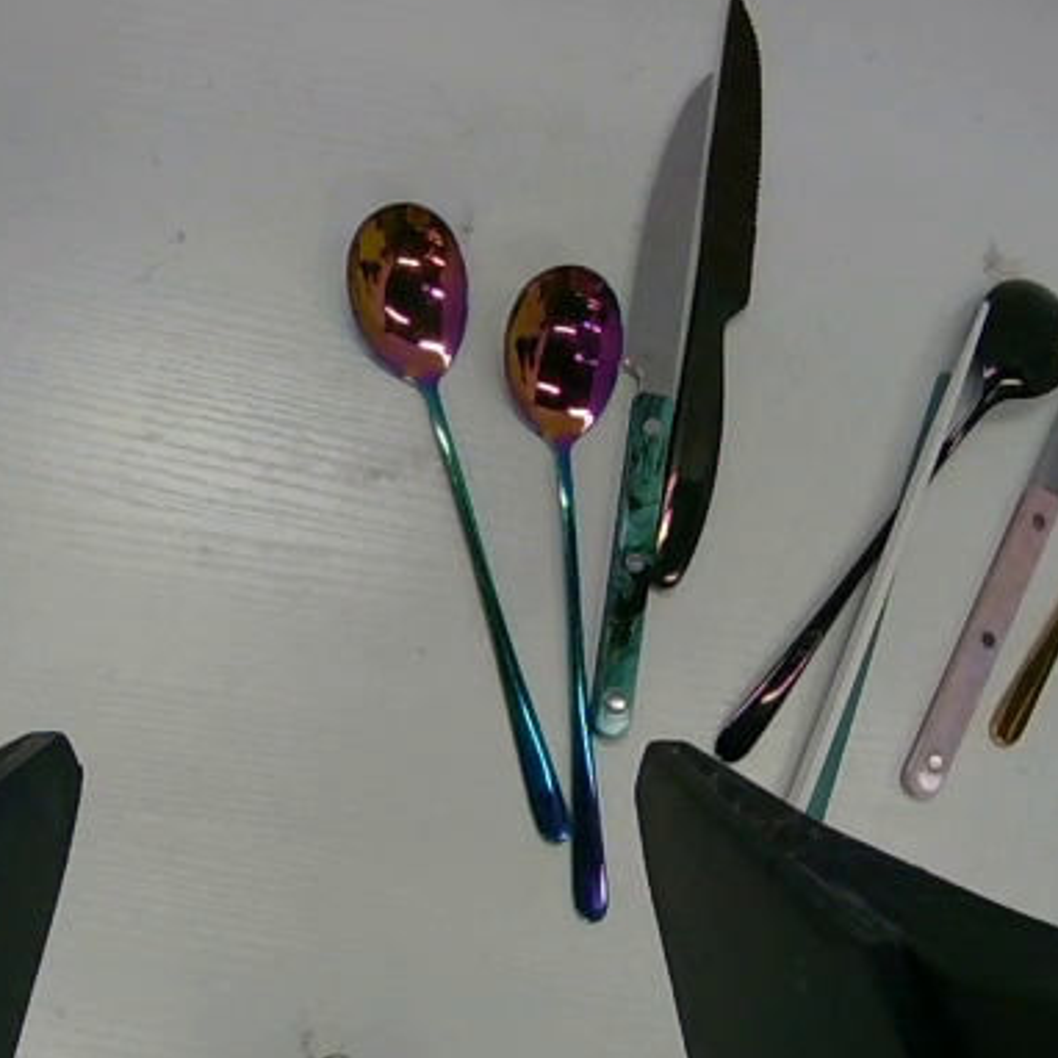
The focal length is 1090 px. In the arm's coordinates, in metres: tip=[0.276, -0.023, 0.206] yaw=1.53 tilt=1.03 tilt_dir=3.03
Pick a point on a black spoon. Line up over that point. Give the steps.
Black spoon: at (1017, 339)
Where the gripper would land: (305, 780)
Gap right in the picture ≈ 0.239 m
Gap up in the picture ≈ 0.149 m
Picture right, in the arm's axes = (cos(yaw), sin(yaw)) = (cos(1.53), sin(1.53)) = (0.041, 0.999)
Picture up, in the arm's axes = (-sin(yaw), cos(yaw)) = (-0.999, 0.041)
Move = gap right × picture right + gap up × picture up = 0.239 × (0.041, 0.999) + 0.149 × (-0.999, 0.041) = (-0.139, 0.245) m
Target = tip + move = (0.276, -0.023) + (-0.139, 0.245) = (0.137, 0.222) m
Length of the move = √((-0.139)² + 0.245²) = 0.282 m
Lined up before moving (within 0.02 m)? 0.282 ≥ 0.02, so no
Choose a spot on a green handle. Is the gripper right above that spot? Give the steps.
Green handle: at (643, 510)
Where the gripper would land: (305, 780)
Gap right in the picture ≈ 0.108 m
Gap up in the picture ≈ 0.086 m
Picture right, in the arm's axes = (cos(yaw), sin(yaw)) = (cos(1.53), sin(1.53)) = (0.041, 0.999)
Picture up, in the arm's axes = (-sin(yaw), cos(yaw)) = (-0.999, 0.041)
Move = gap right × picture right + gap up × picture up = 0.108 × (0.041, 0.999) + 0.086 × (-0.999, 0.041) = (-0.081, 0.111) m
Target = tip + move = (0.276, -0.023) + (-0.081, 0.111) = (0.195, 0.088) m
Length of the move = √((-0.081)² + 0.111²) = 0.137 m
Lined up (within 0.02 m)? 0.137 ≥ 0.02, so no
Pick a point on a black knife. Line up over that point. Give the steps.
Black knife: at (718, 261)
Where the gripper would land: (305, 780)
Gap right in the picture ≈ 0.137 m
Gap up in the picture ≈ 0.174 m
Picture right, in the arm's axes = (cos(yaw), sin(yaw)) = (cos(1.53), sin(1.53)) = (0.041, 0.999)
Picture up, in the arm's axes = (-sin(yaw), cos(yaw)) = (-0.999, 0.041)
Move = gap right × picture right + gap up × picture up = 0.137 × (0.041, 0.999) + 0.174 × (-0.999, 0.041) = (-0.168, 0.144) m
Target = tip + move = (0.276, -0.023) + (-0.168, 0.144) = (0.108, 0.121) m
Length of the move = √((-0.168)² + 0.144²) = 0.221 m
Lined up before moving (within 0.02 m)? 0.221 ≥ 0.02, so no
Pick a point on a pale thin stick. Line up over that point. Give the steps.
Pale thin stick: at (876, 602)
Where the gripper would land: (305, 780)
Gap right in the picture ≈ 0.185 m
Gap up in the picture ≈ 0.058 m
Picture right, in the arm's axes = (cos(yaw), sin(yaw)) = (cos(1.53), sin(1.53)) = (0.041, 0.999)
Picture up, in the arm's axes = (-sin(yaw), cos(yaw)) = (-0.999, 0.041)
Move = gap right × picture right + gap up × picture up = 0.185 × (0.041, 0.999) + 0.058 × (-0.999, 0.041) = (-0.050, 0.187) m
Target = tip + move = (0.276, -0.023) + (-0.050, 0.187) = (0.226, 0.164) m
Length of the move = √((-0.050)² + 0.187²) = 0.194 m
Lined up before moving (within 0.02 m)? 0.194 ≥ 0.02, so no
